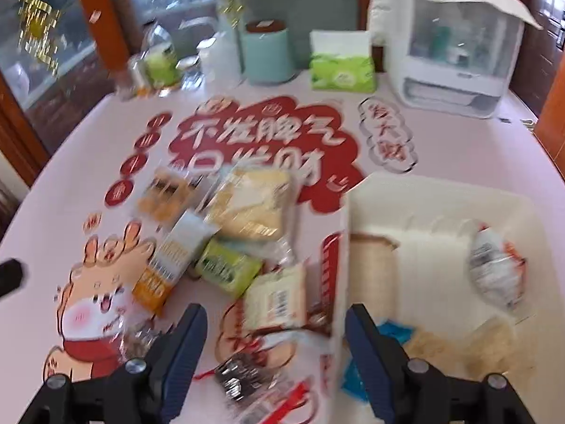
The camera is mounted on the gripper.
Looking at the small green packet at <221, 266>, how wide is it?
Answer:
About 4.3 cm
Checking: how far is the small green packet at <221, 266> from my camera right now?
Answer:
About 30.1 cm
